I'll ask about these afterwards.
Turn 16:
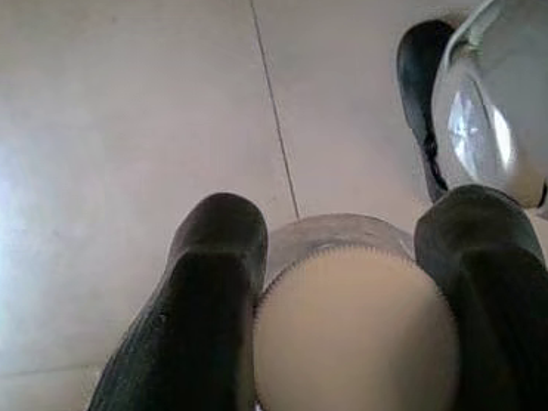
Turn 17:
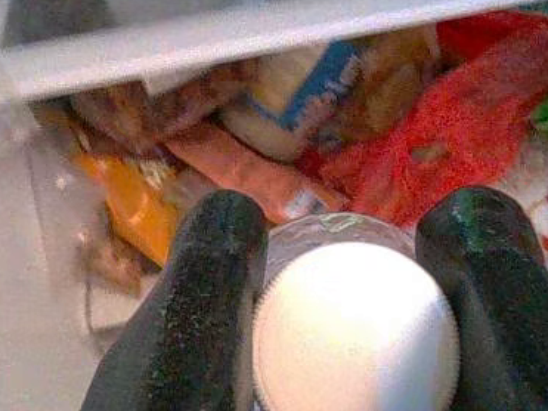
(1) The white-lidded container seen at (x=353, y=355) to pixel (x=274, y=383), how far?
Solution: about 1.1 cm
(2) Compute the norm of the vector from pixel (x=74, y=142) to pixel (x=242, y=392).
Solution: about 36.9 cm
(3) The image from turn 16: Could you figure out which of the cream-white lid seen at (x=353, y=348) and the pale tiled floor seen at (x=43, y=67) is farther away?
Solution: the pale tiled floor
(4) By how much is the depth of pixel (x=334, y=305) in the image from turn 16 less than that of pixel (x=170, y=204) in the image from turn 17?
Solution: 35.3 cm
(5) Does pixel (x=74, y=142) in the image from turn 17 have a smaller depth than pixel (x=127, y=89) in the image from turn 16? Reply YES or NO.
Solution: YES
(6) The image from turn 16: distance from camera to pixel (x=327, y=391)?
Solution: about 7.6 cm
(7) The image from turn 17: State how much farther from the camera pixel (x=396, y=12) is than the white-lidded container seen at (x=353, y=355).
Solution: about 20.5 cm
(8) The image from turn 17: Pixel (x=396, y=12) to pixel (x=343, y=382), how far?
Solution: about 24.0 cm
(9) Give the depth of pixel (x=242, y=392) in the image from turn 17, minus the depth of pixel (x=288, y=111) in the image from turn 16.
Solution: -54.6 cm
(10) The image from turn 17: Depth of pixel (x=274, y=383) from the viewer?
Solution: about 7.7 cm
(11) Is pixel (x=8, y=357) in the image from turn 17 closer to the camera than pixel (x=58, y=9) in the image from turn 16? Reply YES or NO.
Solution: YES
